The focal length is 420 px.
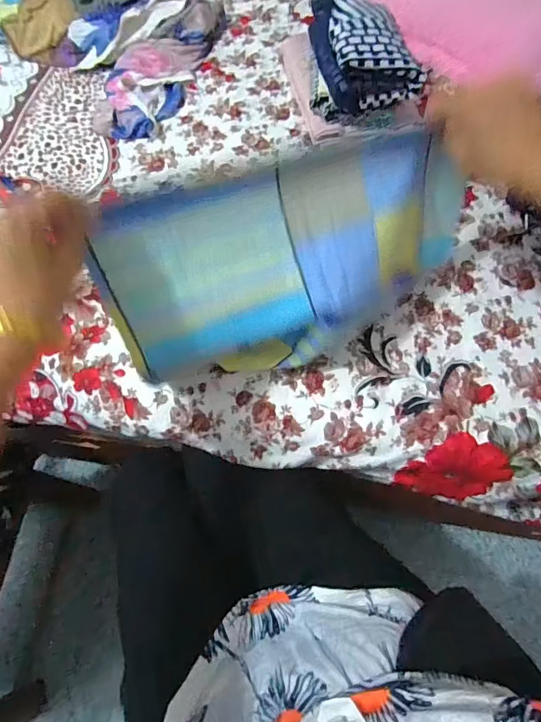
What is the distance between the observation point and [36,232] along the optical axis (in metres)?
0.26

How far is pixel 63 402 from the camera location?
0.46 m

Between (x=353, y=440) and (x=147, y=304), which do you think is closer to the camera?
(x=147, y=304)

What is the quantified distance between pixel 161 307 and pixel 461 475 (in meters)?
0.35

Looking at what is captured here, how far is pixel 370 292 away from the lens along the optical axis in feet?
1.28

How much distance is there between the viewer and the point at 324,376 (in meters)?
0.46

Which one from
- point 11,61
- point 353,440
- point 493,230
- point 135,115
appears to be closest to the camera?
point 353,440

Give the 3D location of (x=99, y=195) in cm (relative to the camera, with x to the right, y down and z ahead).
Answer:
(-23.2, -22.5, 56.2)

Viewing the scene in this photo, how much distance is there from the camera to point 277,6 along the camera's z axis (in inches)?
29.66

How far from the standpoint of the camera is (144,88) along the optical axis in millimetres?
630

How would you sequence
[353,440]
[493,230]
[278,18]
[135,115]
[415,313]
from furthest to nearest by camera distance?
[278,18] > [135,115] > [493,230] > [415,313] > [353,440]

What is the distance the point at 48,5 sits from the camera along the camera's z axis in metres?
0.67

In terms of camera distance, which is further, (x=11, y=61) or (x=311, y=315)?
(x=11, y=61)

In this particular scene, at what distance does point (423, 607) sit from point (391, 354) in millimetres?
259

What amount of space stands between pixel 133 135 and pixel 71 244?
41.2 cm

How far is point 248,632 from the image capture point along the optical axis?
0.41 m

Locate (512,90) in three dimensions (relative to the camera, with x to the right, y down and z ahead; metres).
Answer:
(0.184, -0.206, 0.310)

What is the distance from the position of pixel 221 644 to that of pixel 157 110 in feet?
2.31

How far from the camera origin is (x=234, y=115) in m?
0.63

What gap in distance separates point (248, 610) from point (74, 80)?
2.614 ft

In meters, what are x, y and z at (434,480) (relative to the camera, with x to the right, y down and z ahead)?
(0.182, 0.133, 0.462)

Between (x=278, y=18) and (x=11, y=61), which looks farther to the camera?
(x=278, y=18)

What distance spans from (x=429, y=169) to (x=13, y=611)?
903mm
